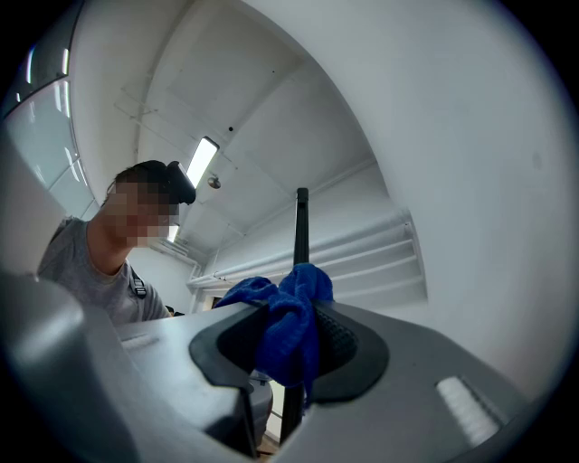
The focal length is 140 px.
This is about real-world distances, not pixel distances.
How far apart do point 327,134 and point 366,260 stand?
142.3 centimetres

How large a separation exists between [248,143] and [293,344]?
1.931 metres

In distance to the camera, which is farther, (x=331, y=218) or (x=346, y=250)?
(x=331, y=218)

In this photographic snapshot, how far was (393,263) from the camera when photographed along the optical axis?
0.988 metres

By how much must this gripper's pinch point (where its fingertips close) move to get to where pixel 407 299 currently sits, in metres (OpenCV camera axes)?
(0.913, 0.481, 0.669)

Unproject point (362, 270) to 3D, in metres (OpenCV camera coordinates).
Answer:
(0.692, 0.386, 1.165)

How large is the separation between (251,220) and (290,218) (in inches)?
37.78

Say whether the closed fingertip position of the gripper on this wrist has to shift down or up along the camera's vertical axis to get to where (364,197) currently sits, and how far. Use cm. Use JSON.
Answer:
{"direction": "up", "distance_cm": 40.2}

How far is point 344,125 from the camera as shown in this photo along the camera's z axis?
1.221m

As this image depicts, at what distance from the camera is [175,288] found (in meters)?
3.187

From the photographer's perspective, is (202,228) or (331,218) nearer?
(331,218)

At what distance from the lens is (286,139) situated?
57.23 inches

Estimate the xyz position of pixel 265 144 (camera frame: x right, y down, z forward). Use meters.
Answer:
(-0.288, -1.063, 1.518)

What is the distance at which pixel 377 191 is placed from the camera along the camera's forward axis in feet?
4.120

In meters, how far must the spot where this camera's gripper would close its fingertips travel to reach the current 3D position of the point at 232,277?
2.198

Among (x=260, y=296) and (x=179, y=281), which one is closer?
(x=260, y=296)

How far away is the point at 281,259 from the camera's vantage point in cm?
130.9

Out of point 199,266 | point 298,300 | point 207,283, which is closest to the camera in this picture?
point 298,300

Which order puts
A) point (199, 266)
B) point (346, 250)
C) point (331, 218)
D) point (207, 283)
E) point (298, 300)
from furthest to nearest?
point (199, 266)
point (207, 283)
point (331, 218)
point (346, 250)
point (298, 300)

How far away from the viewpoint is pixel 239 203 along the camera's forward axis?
7.620 ft

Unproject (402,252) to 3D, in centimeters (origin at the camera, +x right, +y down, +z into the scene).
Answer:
(97.4, 19.7, 96.6)

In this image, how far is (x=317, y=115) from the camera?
1187 mm

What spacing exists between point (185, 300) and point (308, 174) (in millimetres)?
4718

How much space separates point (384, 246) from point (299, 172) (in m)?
1.367

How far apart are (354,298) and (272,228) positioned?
5.214 feet

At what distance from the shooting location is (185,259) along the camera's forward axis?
365.1 centimetres

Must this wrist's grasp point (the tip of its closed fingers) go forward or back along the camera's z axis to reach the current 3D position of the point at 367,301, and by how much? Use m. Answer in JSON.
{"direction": "forward", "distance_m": 0.892}
